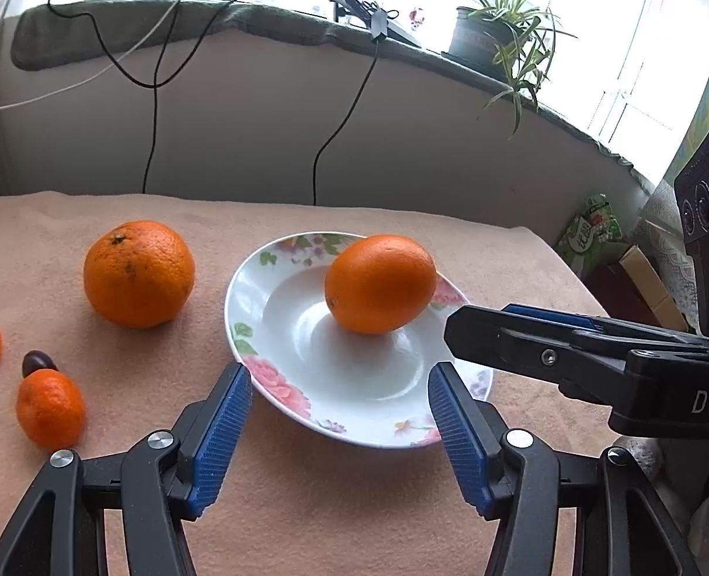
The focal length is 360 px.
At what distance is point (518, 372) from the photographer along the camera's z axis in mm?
105

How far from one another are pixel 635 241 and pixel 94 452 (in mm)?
1416

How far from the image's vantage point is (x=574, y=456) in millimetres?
71

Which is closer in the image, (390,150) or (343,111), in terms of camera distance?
(343,111)

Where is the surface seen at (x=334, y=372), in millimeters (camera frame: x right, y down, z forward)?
(-12, 53, 222)

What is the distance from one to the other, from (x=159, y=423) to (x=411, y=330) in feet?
0.60

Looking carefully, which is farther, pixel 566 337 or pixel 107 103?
pixel 107 103

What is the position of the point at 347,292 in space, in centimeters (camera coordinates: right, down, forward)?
(-0.5, 0.3, 22.2)

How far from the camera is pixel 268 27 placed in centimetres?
33.6

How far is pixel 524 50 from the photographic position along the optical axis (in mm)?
410

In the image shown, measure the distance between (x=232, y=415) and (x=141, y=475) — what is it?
0.128 ft

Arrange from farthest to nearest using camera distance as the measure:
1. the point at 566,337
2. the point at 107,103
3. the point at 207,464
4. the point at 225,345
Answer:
the point at 107,103, the point at 225,345, the point at 566,337, the point at 207,464

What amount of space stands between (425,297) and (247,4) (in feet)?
1.27

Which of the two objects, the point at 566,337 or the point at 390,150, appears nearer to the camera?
the point at 566,337

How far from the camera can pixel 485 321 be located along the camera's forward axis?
0.374 feet

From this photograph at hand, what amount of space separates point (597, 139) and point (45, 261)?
96.8cm

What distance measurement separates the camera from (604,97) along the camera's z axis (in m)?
1.48

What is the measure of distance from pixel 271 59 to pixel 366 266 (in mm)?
319

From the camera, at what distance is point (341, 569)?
0.435 ft

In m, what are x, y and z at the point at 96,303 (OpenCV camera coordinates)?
(-0.149, 0.010, 0.169)

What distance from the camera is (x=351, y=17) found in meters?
0.65

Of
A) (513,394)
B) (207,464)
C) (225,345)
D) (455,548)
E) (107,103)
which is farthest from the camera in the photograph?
(107,103)

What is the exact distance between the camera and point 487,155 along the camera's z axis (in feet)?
1.88
